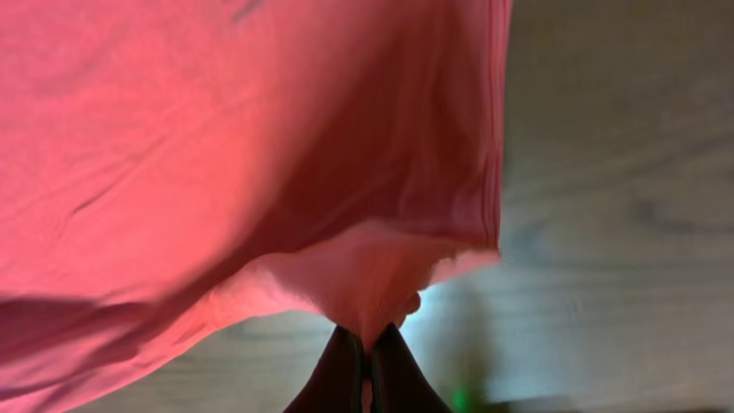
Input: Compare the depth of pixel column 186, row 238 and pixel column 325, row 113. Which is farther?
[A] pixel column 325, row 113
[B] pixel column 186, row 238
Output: [B] pixel column 186, row 238
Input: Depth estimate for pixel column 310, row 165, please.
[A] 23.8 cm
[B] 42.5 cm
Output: [A] 23.8 cm
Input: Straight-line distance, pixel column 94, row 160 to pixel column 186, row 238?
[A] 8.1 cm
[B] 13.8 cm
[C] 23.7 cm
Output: [A] 8.1 cm
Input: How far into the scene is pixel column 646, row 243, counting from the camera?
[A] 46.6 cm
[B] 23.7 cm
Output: [B] 23.7 cm
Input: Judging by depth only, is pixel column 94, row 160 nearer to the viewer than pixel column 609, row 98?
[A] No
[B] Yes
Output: [A] No
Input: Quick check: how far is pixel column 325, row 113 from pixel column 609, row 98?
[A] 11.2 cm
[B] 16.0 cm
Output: [B] 16.0 cm
